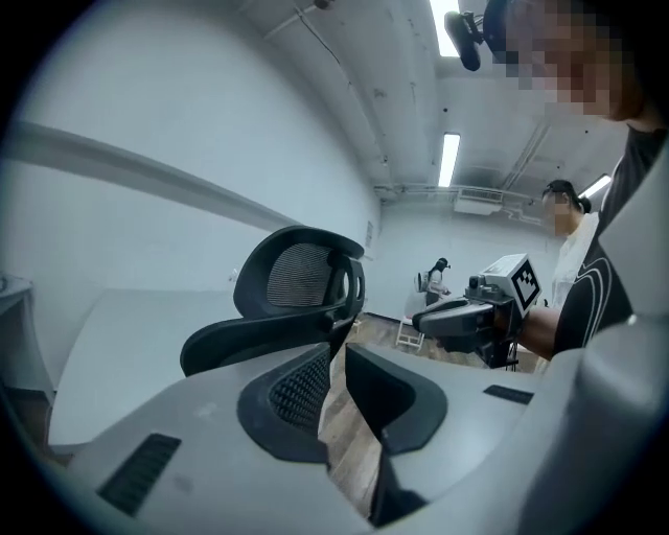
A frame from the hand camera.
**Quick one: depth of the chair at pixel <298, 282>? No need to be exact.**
About 0.3 m from the camera.

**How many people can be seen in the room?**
Three

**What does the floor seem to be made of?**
Wood or wood-look planks

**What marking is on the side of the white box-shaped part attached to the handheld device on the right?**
A black and white square marker pattern

